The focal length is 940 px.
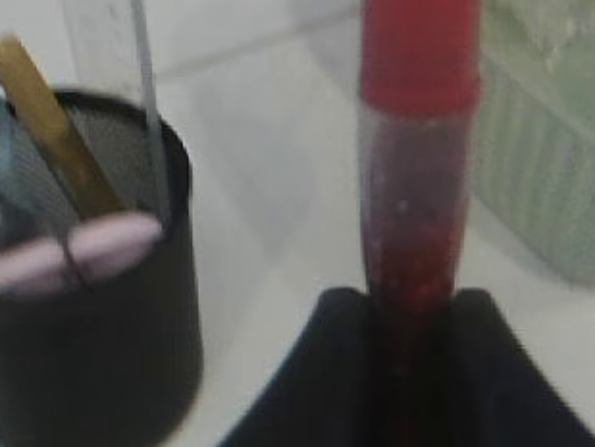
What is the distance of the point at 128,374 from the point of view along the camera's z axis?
1.050 ft

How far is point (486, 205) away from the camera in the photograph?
0.43m

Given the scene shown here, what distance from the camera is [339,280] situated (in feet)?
1.32

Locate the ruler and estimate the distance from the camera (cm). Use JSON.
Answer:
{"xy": [108, 43], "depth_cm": 29.3}

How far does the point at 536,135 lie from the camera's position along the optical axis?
1.160 feet

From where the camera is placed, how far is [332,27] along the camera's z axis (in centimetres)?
50.5

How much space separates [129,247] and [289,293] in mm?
124

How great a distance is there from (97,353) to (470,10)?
0.23 m

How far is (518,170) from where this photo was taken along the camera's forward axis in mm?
378

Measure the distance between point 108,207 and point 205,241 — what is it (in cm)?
9.5

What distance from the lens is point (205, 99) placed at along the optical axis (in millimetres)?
468

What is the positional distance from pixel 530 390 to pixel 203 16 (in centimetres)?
44.0

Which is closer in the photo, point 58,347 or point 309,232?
point 58,347

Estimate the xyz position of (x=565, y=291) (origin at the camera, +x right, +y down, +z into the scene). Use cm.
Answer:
(11.4, 2.9, 40.1)

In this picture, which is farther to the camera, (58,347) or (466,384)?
(58,347)

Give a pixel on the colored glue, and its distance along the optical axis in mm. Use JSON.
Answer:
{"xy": [422, 43], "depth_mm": 97}

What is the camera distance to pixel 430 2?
95 millimetres

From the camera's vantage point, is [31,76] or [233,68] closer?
[31,76]

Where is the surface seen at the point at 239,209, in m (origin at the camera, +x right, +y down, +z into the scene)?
(-0.025, -0.007, 0.425)
